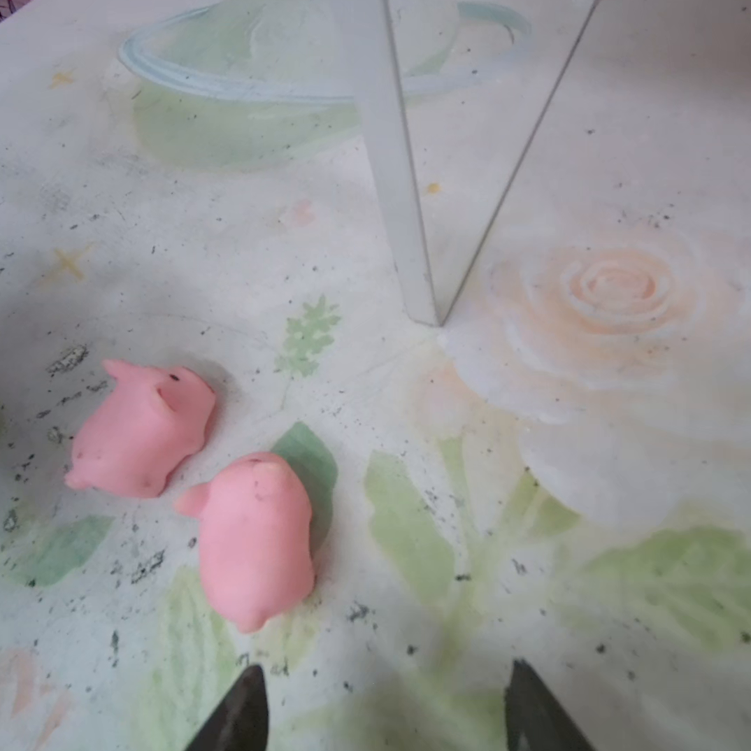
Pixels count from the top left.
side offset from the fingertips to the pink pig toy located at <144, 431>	Left 7.3 cm.
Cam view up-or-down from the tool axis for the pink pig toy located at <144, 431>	Up.
